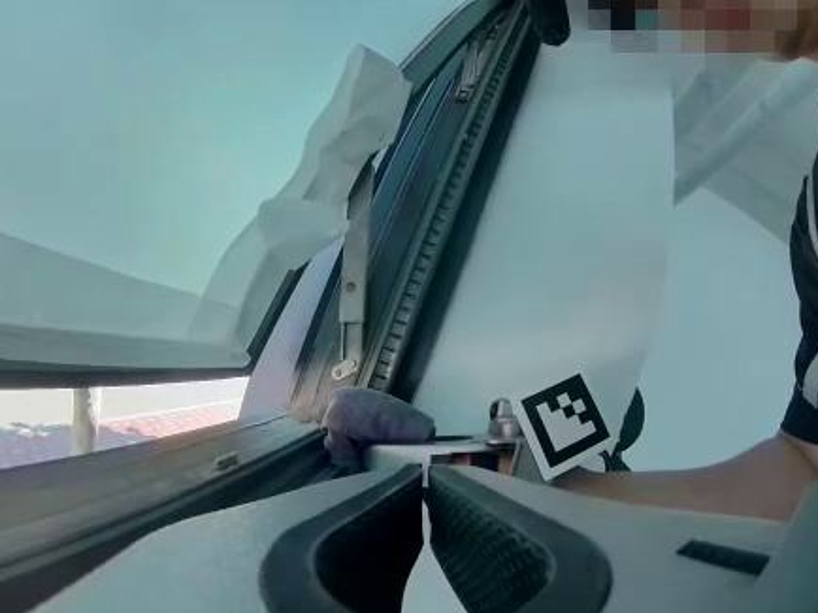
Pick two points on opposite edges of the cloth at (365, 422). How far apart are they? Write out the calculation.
Real size ~ 7.5 cm
Endpoints: (324, 440), (407, 404)
Size in pixels = sqrt((407 - 324)**2 + (440 - 404)**2) = 90 px
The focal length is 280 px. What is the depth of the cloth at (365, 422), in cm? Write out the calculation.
Depth = focal length * real size / size in pixels = 280 * 7.5 / 90 = 23.3 cm
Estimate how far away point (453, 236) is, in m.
0.326
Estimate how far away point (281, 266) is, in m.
0.299
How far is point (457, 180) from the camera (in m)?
0.300
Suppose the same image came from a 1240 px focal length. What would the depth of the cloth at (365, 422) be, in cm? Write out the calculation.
Depth = focal length * real size / size in pixels = 1240 * 7.5 / 90 = 103.3 cm
